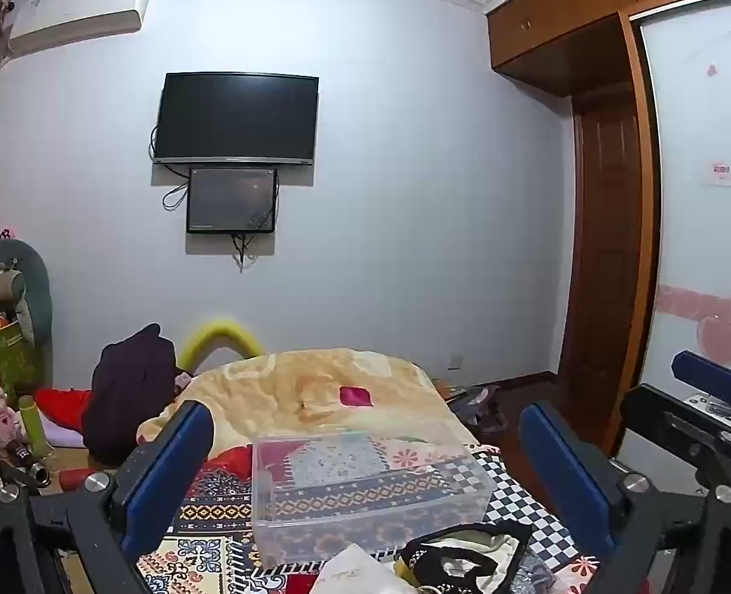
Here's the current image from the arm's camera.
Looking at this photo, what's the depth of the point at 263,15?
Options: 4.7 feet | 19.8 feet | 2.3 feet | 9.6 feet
4.7 feet
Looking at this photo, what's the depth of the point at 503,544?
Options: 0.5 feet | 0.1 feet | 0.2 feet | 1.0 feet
1.0 feet
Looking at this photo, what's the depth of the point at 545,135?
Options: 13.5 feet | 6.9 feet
6.9 feet
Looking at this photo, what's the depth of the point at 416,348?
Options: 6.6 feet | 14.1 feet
6.6 feet
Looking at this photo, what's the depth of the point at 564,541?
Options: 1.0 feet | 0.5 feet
1.0 feet
